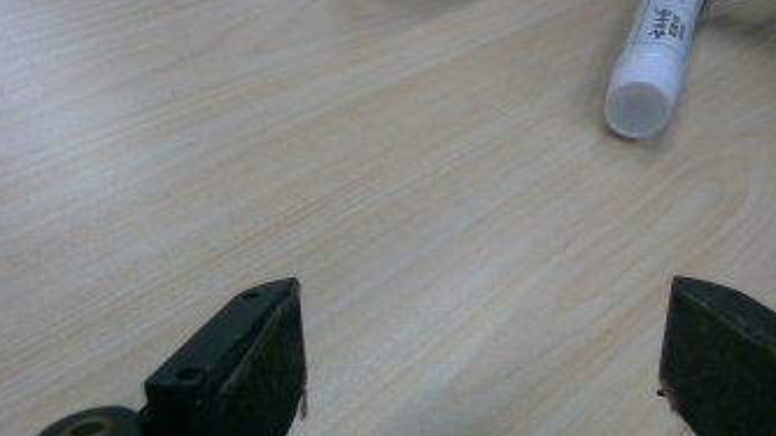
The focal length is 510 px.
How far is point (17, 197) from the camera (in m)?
0.166
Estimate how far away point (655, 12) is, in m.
0.244
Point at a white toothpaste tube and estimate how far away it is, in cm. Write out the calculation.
Position in the image: (648, 68)
Edge pixels: (624, 50), (684, 70)
Size in pixels = sqrt((684 - 624)^2 + (70 - 50)^2) = 63 px
True size ≈ 2.7 cm
Distance from the camera = focal length * true size / size in pixels = 510 * 2.7 / 63 = 21.9 cm
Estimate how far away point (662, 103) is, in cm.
21.0
